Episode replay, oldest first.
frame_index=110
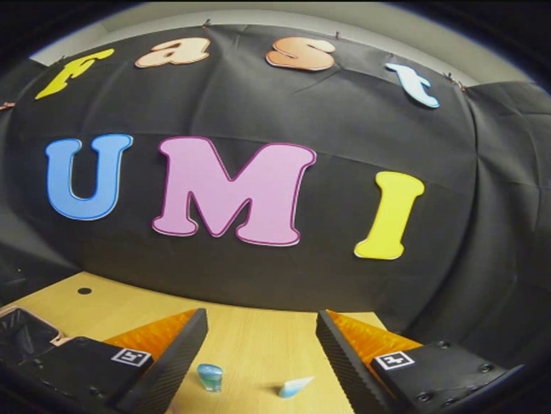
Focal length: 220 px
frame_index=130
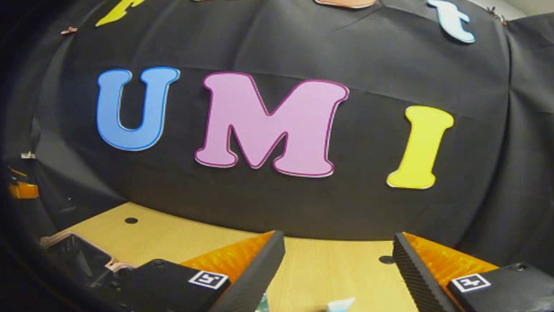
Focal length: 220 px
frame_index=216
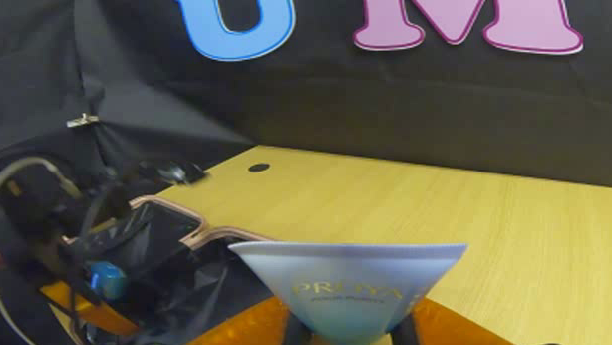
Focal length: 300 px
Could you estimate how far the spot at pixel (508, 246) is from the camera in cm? 35.1 cm.
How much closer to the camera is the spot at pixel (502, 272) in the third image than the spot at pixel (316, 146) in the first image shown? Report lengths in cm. 19.3 cm.
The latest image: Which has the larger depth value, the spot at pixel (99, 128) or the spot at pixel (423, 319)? The spot at pixel (99, 128).
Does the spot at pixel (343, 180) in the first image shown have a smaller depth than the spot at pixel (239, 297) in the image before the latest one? No.
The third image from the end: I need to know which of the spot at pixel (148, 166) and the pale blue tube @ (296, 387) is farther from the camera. The spot at pixel (148, 166).
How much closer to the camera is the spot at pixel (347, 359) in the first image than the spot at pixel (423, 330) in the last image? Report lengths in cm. 2.4 cm.
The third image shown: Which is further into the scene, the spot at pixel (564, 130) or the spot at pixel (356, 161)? The spot at pixel (356, 161).
